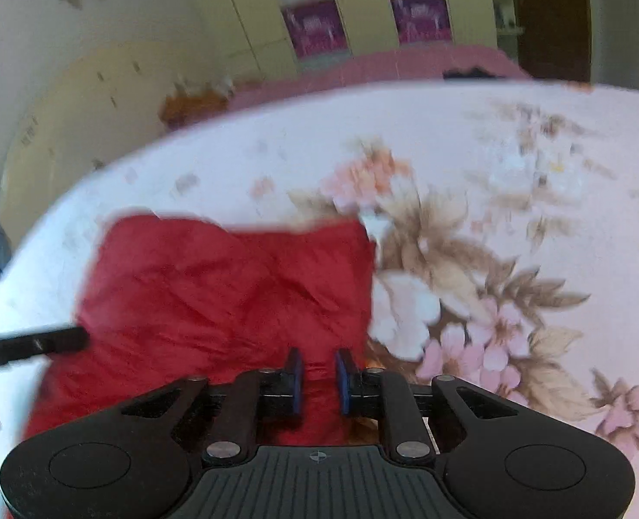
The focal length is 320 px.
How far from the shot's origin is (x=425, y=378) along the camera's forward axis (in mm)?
168

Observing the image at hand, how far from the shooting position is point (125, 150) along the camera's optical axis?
4.334ft

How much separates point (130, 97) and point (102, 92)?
199mm

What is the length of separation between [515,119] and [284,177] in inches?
12.18

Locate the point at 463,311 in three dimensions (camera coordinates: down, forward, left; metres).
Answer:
(0.032, 0.191, -0.093)

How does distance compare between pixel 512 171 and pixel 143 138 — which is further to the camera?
pixel 143 138

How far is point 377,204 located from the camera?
279 mm

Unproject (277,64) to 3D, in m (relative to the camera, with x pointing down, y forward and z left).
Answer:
(-1.544, 2.179, 0.332)

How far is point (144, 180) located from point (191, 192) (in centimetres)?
17.1

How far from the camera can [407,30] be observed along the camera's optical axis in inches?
71.85

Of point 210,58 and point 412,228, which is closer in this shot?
point 412,228

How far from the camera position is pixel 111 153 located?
48.66 inches

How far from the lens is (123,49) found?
1210 millimetres

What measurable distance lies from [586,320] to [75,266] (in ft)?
1.894

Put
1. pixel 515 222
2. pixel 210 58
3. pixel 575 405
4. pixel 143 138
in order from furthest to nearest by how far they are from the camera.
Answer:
pixel 210 58 → pixel 143 138 → pixel 515 222 → pixel 575 405

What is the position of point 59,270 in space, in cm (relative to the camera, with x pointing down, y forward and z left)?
(0.9, 38.6, 41.2)

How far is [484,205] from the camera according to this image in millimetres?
248

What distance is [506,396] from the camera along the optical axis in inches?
5.73

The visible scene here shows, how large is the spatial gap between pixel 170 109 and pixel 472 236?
1863 millimetres

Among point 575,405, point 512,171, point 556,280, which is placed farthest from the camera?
point 512,171

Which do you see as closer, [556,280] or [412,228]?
[556,280]

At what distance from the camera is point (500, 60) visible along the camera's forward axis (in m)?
1.230

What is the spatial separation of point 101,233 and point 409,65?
1561mm
